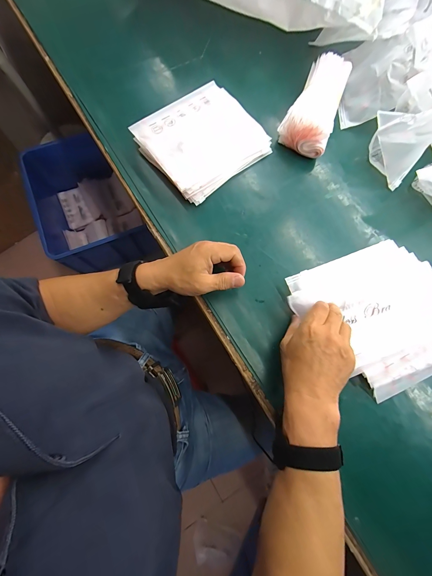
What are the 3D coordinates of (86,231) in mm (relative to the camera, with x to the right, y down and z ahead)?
(-595, -259, 1182)

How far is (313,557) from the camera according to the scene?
23.6 cm

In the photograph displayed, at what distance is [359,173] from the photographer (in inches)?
19.15

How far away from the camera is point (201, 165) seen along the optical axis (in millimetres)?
439

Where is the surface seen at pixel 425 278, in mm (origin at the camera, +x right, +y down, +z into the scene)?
(347, -16, 427)

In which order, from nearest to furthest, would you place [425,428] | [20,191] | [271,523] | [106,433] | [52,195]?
[106,433]
[271,523]
[425,428]
[20,191]
[52,195]

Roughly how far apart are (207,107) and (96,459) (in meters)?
0.55

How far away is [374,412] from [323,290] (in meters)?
0.19

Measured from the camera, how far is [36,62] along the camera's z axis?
4.000 ft

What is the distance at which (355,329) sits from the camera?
0.40m

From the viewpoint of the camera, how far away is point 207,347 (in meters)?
1.18

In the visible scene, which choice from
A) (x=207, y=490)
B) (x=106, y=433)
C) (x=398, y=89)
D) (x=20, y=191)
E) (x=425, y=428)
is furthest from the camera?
(x=207, y=490)

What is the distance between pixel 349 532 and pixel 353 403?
0.540 ft

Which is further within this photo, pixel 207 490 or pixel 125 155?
pixel 207 490

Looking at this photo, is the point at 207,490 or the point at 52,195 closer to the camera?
the point at 207,490

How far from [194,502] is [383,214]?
1.23 metres

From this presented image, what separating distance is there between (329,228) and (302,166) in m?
0.14

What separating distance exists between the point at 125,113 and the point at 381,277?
0.57 m

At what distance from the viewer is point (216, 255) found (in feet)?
1.16

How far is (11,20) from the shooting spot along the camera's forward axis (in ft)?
3.32

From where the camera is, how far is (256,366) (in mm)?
384

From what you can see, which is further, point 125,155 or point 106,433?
point 125,155

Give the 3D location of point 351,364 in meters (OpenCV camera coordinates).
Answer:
(0.169, 0.095, 0.321)
